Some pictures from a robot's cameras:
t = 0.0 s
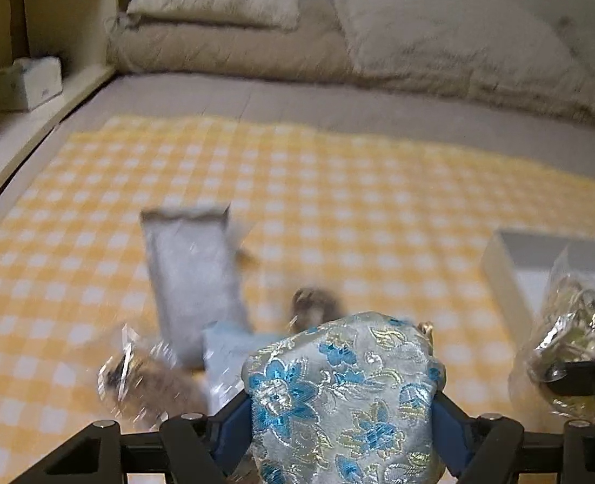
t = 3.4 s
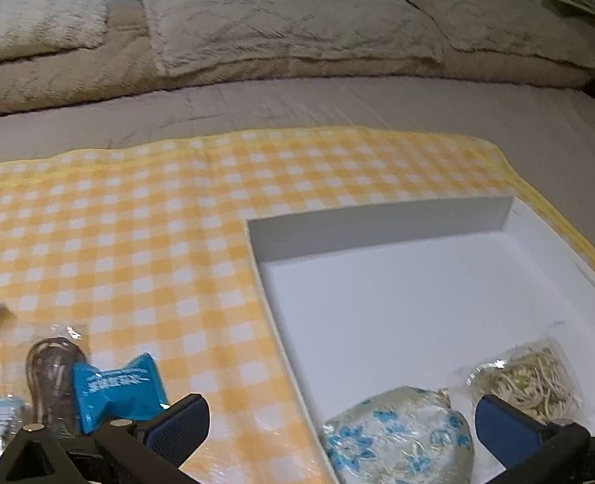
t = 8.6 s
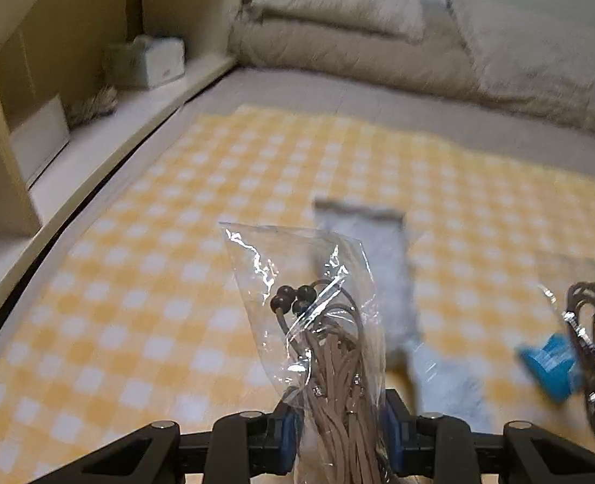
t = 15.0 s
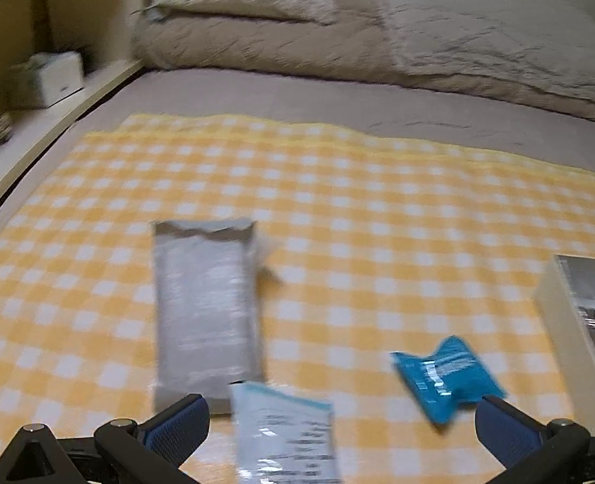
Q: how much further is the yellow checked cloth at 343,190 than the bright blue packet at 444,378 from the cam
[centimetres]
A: Depth difference is 19.4 cm.
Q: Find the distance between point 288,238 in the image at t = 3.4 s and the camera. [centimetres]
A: It's about 36.5 cm away.
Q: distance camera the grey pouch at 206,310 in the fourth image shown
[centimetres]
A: The depth is 25.2 cm.
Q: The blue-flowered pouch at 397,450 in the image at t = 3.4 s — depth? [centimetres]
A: I'd say 19.7 cm.
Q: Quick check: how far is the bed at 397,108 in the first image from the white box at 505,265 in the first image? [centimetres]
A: It's about 49.6 cm.
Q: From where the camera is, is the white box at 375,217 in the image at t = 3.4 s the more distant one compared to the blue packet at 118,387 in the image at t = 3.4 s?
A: yes
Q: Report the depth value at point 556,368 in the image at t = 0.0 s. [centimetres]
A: Somewhere near 16.3 cm.
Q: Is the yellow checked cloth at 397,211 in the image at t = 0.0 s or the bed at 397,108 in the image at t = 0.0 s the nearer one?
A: The yellow checked cloth.
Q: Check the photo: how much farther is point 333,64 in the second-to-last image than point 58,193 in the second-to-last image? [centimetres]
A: I'd say 39.8 cm.
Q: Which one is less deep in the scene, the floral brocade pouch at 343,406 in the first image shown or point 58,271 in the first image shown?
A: The floral brocade pouch at 343,406 in the first image shown sits closer.
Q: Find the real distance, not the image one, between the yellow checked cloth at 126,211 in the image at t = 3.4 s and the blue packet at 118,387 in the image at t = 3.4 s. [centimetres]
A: I'd say 24.1 cm.
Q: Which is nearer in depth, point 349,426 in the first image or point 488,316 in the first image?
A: Looks like point 349,426 in the first image.
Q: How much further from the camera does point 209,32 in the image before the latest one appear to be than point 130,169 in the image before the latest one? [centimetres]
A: 35.0 cm.
